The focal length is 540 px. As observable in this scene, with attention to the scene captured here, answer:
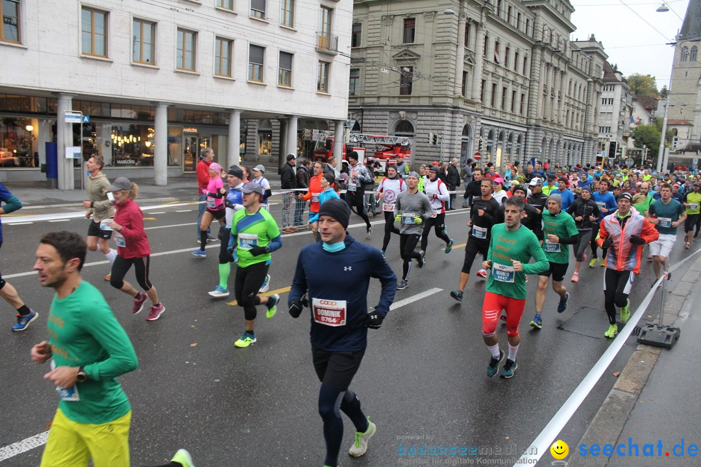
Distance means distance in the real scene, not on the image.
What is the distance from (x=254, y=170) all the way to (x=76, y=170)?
1449 centimetres

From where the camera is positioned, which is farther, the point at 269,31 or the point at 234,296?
the point at 269,31

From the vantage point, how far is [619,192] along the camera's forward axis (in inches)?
567

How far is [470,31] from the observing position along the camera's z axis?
46938 millimetres

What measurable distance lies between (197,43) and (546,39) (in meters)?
51.0

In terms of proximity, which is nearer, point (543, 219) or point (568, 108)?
point (543, 219)

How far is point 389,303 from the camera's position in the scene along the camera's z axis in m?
3.89

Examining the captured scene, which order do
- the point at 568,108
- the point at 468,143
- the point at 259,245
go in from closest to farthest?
the point at 259,245 → the point at 468,143 → the point at 568,108

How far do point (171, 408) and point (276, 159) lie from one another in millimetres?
43317

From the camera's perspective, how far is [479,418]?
15.4ft

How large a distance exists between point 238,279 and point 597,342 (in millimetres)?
4567

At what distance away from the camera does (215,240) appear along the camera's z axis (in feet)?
38.9

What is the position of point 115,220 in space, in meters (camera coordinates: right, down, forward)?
(-2.78, -0.15, 6.35)

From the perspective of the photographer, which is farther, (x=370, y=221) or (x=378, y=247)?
(x=370, y=221)

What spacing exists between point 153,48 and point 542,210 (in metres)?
19.9

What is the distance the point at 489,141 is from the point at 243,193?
49.7 metres

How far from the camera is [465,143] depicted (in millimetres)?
48062

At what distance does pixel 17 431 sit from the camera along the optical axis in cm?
409

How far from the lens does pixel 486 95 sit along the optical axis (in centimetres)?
5094

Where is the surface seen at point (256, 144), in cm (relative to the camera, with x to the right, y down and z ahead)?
(-838, -792, 4762)

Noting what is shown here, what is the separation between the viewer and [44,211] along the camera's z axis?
1559 centimetres

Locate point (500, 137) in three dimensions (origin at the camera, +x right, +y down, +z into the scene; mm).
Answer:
(15416, -9865, 55312)

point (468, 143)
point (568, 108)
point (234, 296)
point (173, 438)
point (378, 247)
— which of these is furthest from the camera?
point (568, 108)
